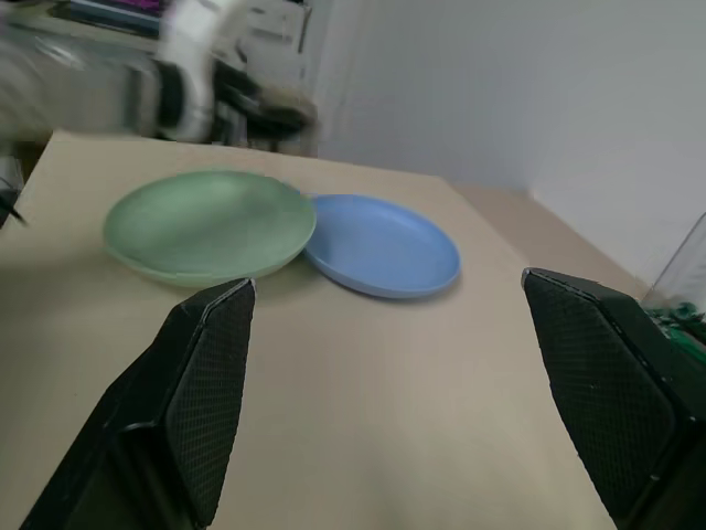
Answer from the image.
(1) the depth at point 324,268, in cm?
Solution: Approximately 42.7 cm.
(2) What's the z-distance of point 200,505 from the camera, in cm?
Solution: It's 6.6 cm away.
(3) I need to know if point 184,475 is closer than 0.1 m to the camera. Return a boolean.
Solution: True
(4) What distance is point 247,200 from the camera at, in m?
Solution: Around 0.499 m.
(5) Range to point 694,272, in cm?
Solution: The camera is 56.4 cm from point 694,272.
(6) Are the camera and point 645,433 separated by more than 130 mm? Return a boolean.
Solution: False
